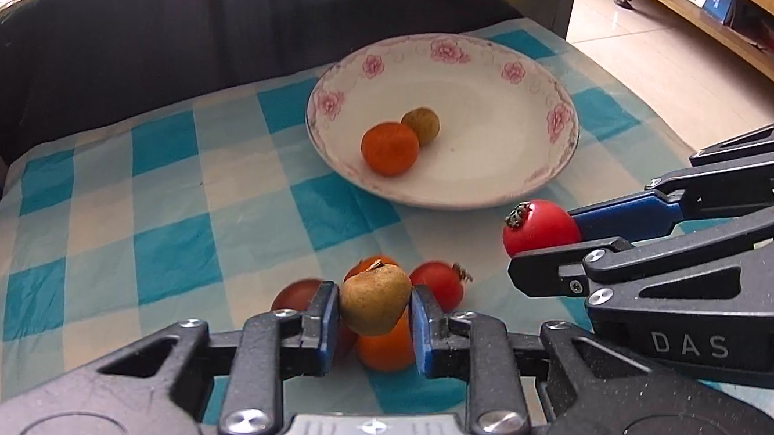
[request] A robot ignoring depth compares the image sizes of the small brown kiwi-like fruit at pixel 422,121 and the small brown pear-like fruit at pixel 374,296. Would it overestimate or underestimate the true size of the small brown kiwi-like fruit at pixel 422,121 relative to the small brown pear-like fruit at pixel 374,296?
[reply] Underestimate.
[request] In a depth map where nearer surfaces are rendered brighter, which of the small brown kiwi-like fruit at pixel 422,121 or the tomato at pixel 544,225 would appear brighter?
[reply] The tomato.
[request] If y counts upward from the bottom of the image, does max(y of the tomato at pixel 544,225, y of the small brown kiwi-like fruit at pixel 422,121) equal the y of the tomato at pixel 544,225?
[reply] No.
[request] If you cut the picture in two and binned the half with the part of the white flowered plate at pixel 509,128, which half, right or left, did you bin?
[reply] Right.
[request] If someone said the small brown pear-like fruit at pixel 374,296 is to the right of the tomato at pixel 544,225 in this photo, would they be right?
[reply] No.
